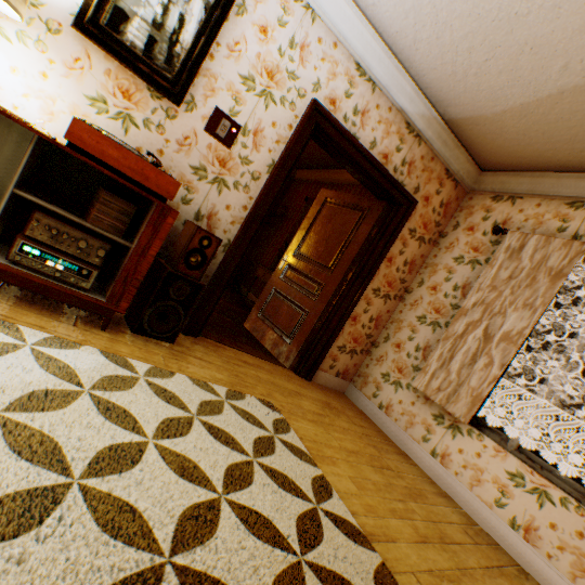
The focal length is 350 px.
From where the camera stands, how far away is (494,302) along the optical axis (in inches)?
133

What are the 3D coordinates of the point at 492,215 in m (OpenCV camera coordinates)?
(2.27, -0.87, 3.96)

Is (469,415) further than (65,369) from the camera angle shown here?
Yes

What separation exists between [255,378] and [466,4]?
10.7 feet

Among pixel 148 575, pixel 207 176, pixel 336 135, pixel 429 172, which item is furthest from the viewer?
pixel 429 172

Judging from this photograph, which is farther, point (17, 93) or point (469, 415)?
point (469, 415)

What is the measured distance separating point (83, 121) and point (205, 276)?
1.50 m

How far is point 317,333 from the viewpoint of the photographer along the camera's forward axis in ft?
13.4

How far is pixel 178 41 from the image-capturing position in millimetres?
2622

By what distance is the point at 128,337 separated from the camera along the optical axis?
2546 mm

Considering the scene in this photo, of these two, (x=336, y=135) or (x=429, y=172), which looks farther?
(x=429, y=172)

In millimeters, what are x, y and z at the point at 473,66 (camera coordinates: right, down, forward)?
(1480, -1830, 2901)

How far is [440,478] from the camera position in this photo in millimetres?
3152

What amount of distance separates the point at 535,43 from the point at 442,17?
68cm

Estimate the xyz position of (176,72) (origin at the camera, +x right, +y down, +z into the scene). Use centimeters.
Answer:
(-86, -163, 267)

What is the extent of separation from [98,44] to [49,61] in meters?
0.33

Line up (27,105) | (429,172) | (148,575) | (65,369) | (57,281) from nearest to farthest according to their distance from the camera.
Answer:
(148,575) → (65,369) → (57,281) → (27,105) → (429,172)

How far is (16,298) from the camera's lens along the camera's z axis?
2204mm

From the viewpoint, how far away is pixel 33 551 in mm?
892

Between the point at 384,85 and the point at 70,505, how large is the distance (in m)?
3.86

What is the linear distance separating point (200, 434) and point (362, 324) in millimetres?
2828

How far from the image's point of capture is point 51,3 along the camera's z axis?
2297 mm

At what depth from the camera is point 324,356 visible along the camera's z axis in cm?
409
